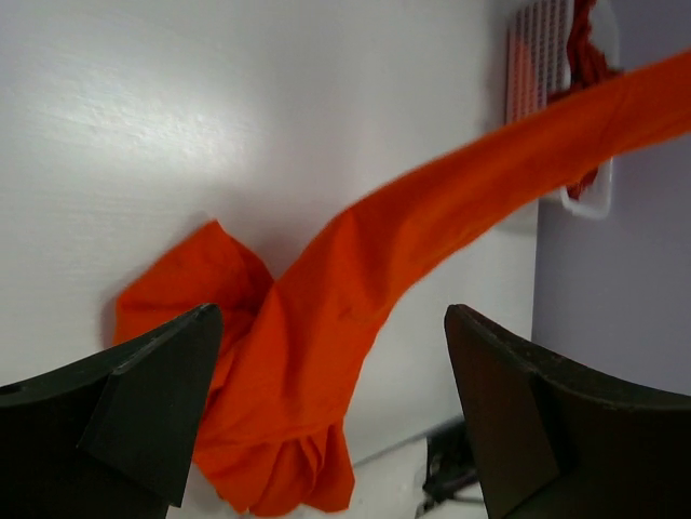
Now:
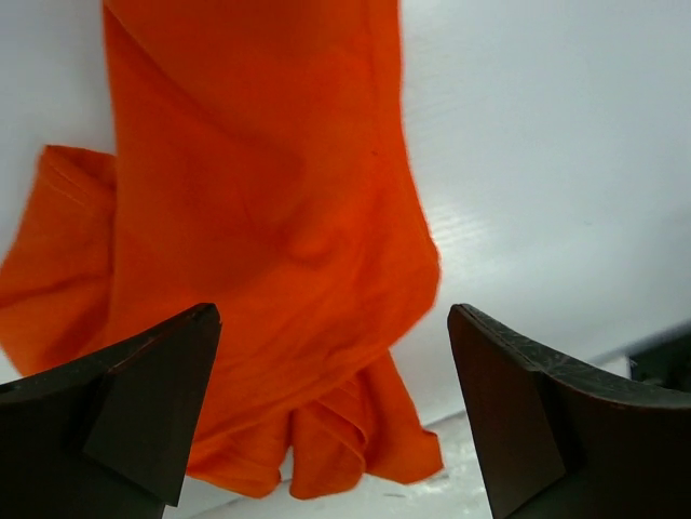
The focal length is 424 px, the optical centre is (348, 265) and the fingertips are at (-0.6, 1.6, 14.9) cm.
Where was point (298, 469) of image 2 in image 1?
[265, 492]
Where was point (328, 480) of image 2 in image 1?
[280, 504]
